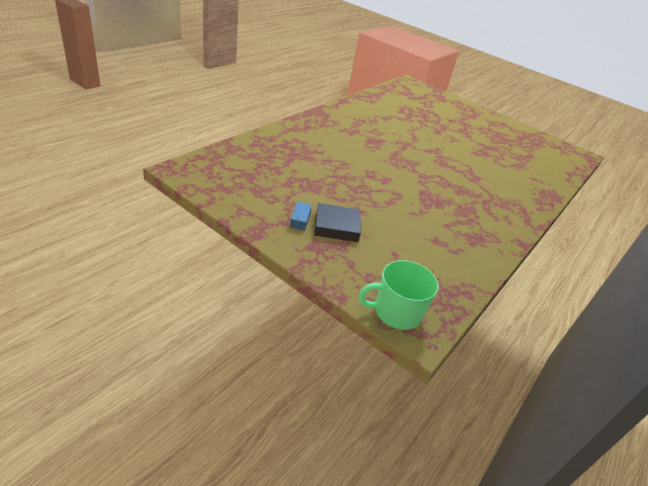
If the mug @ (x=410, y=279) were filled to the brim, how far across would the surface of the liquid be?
Approx. 87 mm
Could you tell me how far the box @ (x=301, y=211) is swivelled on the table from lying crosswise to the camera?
Approx. 81 deg
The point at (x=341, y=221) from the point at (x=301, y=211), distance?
Approx. 82 mm
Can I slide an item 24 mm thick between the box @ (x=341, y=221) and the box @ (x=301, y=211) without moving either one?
No
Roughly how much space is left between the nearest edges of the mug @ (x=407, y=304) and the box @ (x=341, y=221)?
Approx. 135 mm
